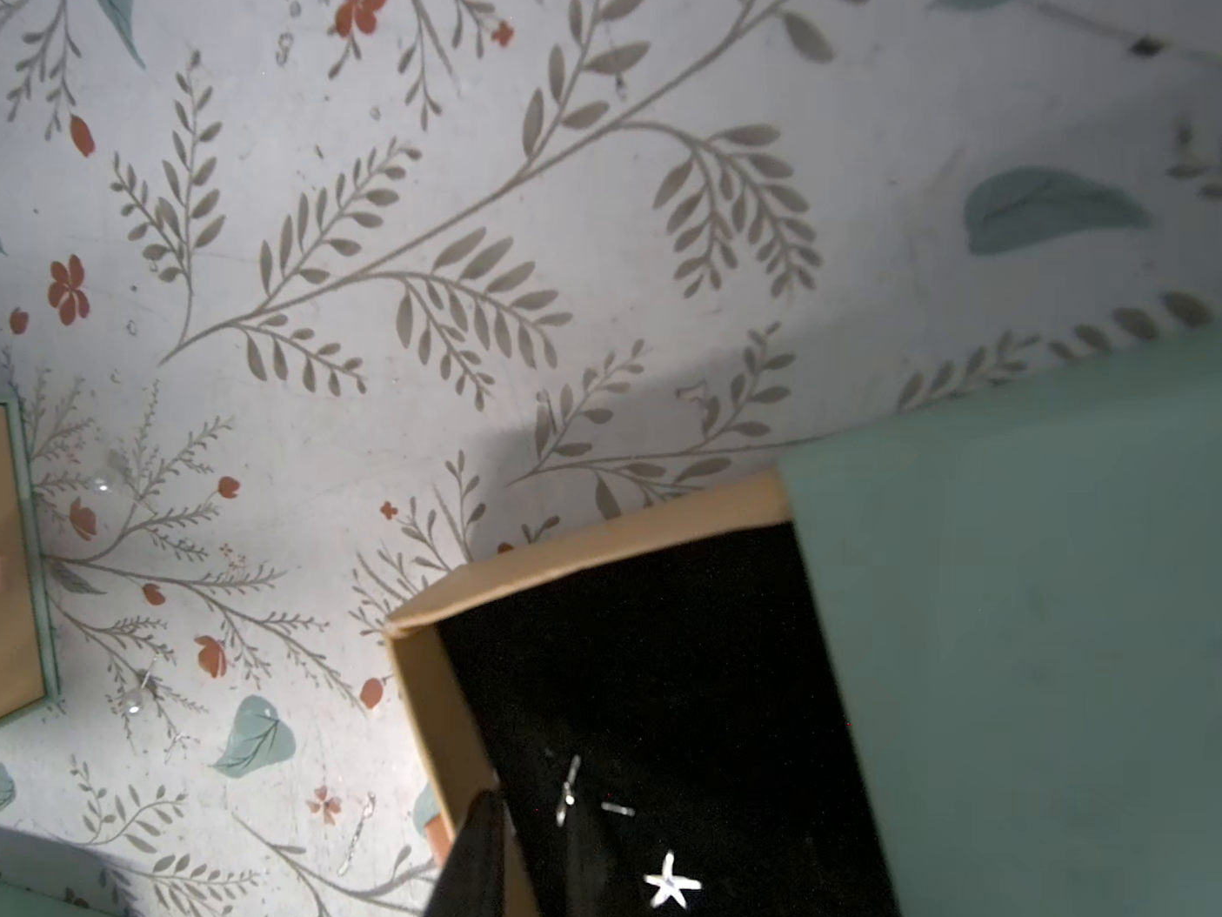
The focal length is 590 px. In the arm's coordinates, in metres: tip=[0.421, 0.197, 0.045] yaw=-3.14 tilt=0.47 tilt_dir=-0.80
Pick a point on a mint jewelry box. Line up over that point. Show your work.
Mint jewelry box: pixel (1132, 658)
Spot straight below the gripper: (575, 765)
Offset right in the picture ≈ 0.070 m
Offset up in the picture ≈ 0.038 m
Picture right, in the arm's axes = (cos(yaw), sin(yaw)) = (cos(-3.14), sin(-3.14)) = (-1.000, -0.002)
Picture up, in the arm's axes = (-sin(yaw), cos(yaw)) = (0.002, -1.000)
Move = offset right × picture right + offset up × picture up = 0.070 × (-1.000, -0.002) + 0.038 × (0.002, -1.000) = (-0.070, -0.038) m
Target = tip + move = (0.421, 0.197) + (-0.070, -0.038) = (0.351, 0.159) m
Distance to move = √((-0.070)² + (-0.038)²) = 0.080 m
Already lined up (within 0.02 m)? 0.080 ≥ 0.02, so no
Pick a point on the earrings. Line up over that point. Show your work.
Earrings: pixel (671, 882)
Spot straight below the gripper: (575, 765)
Offset right in the picture ≈ 0.019 m
Offset up in the picture ≈ -0.017 m
Picture right, in the arm's axes = (cos(yaw), sin(yaw)) = (cos(-3.14), sin(-3.14)) = (-1.000, -0.002)
Picture up, in the arm's axes = (-sin(yaw), cos(yaw)) = (0.002, -1.000)
Move = offset right × picture right + offset up × picture up = 0.019 × (-1.000, -0.002) + (-0.017) × (0.002, -1.000) = (-0.019, 0.017) m
Target = tip + move = (0.421, 0.197) + (-0.019, 0.017) = (0.402, 0.214) m
Distance to move = √((-0.019)² + 0.017²) = 0.025 m
Already lined up (within 0.02 m)? 0.025 ≥ 0.02, so no
